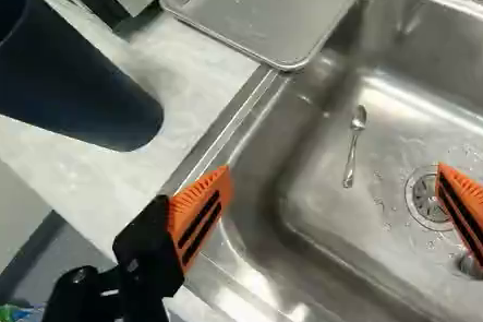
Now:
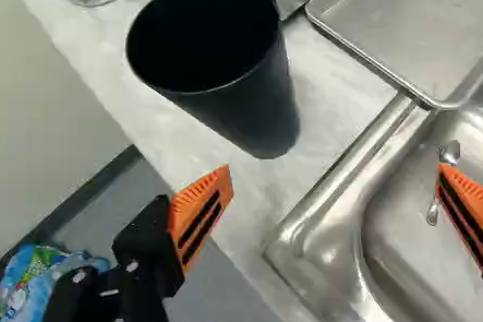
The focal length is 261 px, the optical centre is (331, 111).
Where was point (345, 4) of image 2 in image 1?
out of view
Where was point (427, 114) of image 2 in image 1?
[289, 79]
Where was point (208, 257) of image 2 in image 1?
hidden
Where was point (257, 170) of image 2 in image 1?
[122, 165]
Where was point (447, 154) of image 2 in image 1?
[355, 119]
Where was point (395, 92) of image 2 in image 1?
[257, 65]
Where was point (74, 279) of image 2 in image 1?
on the gripper
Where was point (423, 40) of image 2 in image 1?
[282, 14]
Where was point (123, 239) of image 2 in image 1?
on the gripper
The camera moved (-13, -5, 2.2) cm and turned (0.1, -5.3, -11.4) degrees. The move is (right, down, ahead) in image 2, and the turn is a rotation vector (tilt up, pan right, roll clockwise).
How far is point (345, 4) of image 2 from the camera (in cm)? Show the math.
Same point in image 1: out of view, so can't triangulate
Depth ≈ 37.5 cm
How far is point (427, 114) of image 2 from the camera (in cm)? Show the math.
Same point in image 1: (289, 79)
Lens distortion: small
Without the rotation = (289, 79) rotated by (-0.1, 5.3, 11.4) degrees = (320, 75)
Parallax in x = 320 - 427 = -107 px
Pixels from centre = 320 - 331 = -11 px
Depth = (focal length * move right - pixels from centre * move ahead) / parallax = (261 * (-13) - (-11) * 2.2) / (-107) = (-3393 - (-24.2)) / (-107) = -3368.8 / (-107) = 31.5 cm
